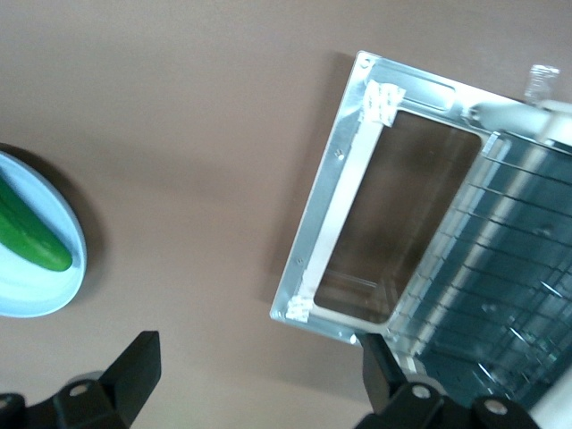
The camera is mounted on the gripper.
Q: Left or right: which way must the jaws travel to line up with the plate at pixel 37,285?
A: left
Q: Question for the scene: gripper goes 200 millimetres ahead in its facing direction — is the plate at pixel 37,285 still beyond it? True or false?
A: true
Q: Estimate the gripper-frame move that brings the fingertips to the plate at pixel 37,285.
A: left: 316 millimetres, down: 73 millimetres, forward: 273 millimetres
